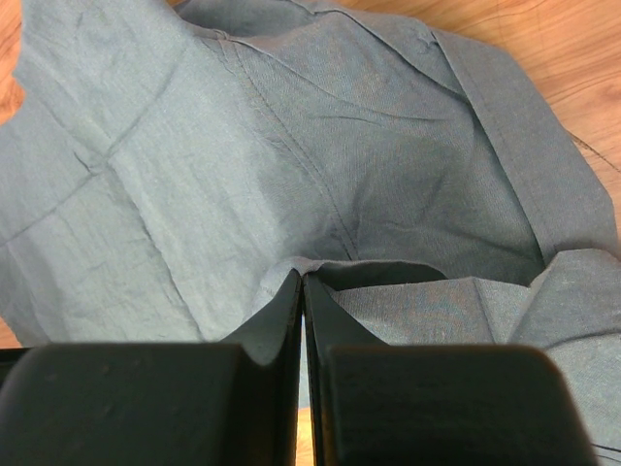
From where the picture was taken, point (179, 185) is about 0.31m away.
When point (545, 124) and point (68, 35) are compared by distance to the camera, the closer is point (545, 124).
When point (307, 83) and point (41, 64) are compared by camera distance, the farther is point (41, 64).
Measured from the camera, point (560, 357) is 0.18m away.
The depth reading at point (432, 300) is 0.17m.
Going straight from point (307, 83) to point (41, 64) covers 0.25m.
